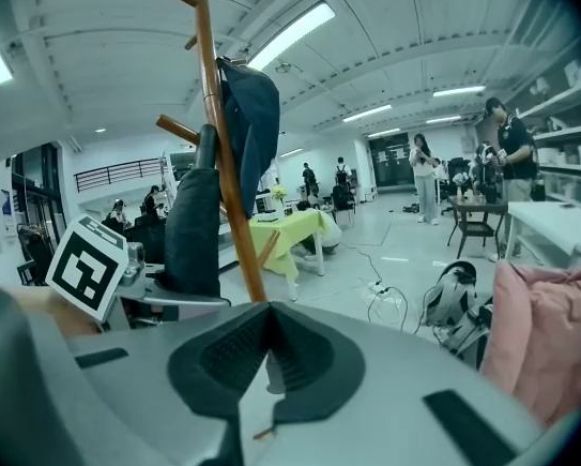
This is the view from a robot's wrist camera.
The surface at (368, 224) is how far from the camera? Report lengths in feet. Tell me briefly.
It's about 10 feet away.
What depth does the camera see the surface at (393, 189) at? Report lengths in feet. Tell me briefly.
Roughly 16 feet from the viewpoint.
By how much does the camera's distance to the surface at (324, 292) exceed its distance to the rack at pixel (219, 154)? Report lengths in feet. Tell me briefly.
I'd say 4 feet.
